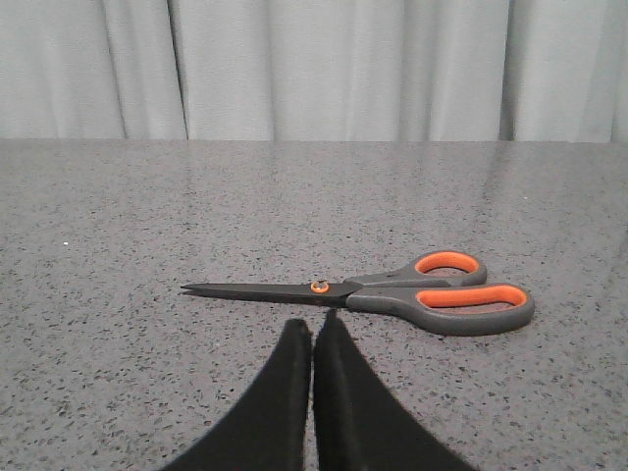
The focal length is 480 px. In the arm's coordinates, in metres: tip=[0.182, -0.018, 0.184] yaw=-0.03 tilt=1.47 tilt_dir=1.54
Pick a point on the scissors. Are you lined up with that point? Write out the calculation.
Scissors: pixel (393, 291)
Going straight down, the gripper lands: below the picture
Gap right in the picture: about 0.050 m
Gap up in the picture: about 0.138 m
Picture right, in the arm's axes = (cos(yaw), sin(yaw)) = (cos(-0.03), sin(-0.03)) = (1.000, -0.030)
Picture up, in the arm's axes = (-sin(yaw), cos(yaw)) = (0.030, 1.000)
Move = gap right * picture right + gap up * picture up = 0.050 * (1.000, -0.030) + 0.138 * (0.030, 1.000) = (0.054, 0.137) m
Target = tip + move = (0.182, -0.018) + (0.054, 0.137) = (0.236, 0.119) m
Distance to move = sqrt(0.054^2 + 0.137^2) = 0.147 m
Lined up (within 0.02 m)? 0.147 >= 0.02, so no
